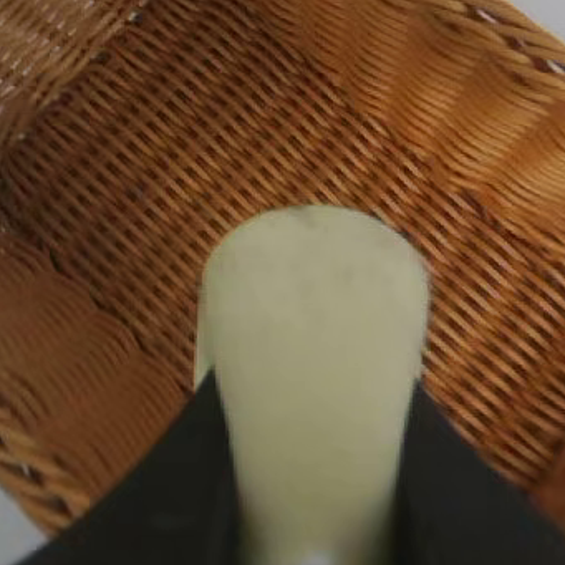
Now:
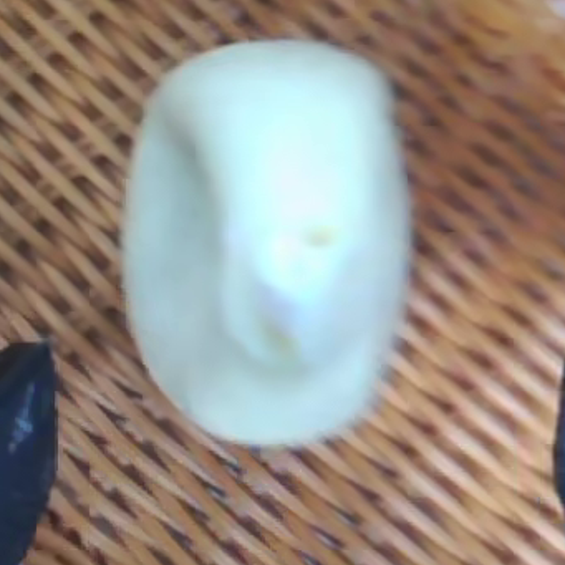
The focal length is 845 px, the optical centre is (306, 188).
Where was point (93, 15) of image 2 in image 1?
[213, 134]
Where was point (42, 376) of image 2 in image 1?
on the gripper
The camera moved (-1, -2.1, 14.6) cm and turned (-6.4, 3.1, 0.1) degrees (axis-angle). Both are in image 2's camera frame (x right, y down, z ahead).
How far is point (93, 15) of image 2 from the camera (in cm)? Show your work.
Match in image 1: (213, 134)
Lens distortion: small
With the camera's turn undone = (213, 134) rotated by (6.4, -3.1, -0.1) degrees = (165, 38)
Shift in x = 165 - 93 = 72 px
Pixels from centre = 165 - 306 = -141 px
Depth = (focal length * move right - pixels from centre * move ahead) / shift = (845 * (-1) - (-141) * 14.6) / 72 = (-845 - (-2058.6)) / 72 = 1213.6 / 72 = 16.9 cm
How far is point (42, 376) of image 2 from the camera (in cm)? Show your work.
Match in image 1: it moves with the camera, so can't triangulate
Depth ≈ 11.4 cm
